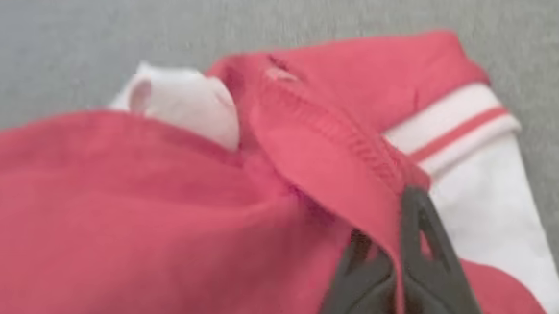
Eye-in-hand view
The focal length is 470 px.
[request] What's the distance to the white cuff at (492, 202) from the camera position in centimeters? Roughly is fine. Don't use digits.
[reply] Twelve centimetres.
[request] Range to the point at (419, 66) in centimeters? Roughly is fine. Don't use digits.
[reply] Fourteen centimetres.
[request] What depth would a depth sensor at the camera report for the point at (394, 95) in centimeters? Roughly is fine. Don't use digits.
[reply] Fourteen centimetres.
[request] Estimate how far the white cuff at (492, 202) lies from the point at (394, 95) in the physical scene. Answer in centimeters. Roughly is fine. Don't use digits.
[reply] Four centimetres.
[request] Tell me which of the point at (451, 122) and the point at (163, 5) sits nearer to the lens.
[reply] The point at (451, 122).
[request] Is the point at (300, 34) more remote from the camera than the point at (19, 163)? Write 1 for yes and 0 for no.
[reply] 1
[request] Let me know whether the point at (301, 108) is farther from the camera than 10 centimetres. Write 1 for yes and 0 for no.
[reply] 1
